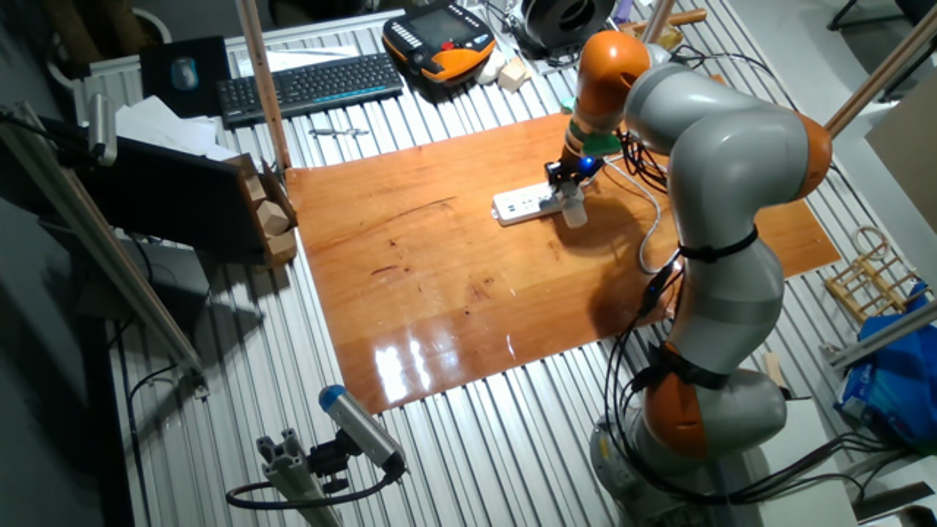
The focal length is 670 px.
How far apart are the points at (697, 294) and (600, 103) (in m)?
0.44
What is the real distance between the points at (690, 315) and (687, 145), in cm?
24.7
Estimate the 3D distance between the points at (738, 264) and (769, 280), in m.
0.05
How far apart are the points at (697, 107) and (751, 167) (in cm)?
17.7
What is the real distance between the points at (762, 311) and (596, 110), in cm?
50.3
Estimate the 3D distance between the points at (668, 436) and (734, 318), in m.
0.20
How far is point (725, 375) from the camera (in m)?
0.94
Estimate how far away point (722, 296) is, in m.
0.91
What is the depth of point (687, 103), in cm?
97.3
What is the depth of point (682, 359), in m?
0.95
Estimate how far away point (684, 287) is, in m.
0.97
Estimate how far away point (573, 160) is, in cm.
139.6
